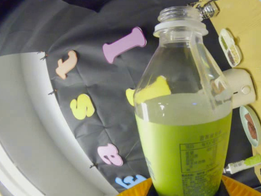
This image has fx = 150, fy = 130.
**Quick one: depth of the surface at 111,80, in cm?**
95 centimetres.

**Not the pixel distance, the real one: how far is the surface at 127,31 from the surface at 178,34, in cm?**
86 centimetres.

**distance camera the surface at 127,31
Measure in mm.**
830 millimetres.

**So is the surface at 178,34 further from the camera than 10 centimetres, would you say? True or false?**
False.

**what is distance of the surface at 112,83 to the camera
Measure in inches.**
38 inches.

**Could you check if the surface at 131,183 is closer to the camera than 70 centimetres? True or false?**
False.

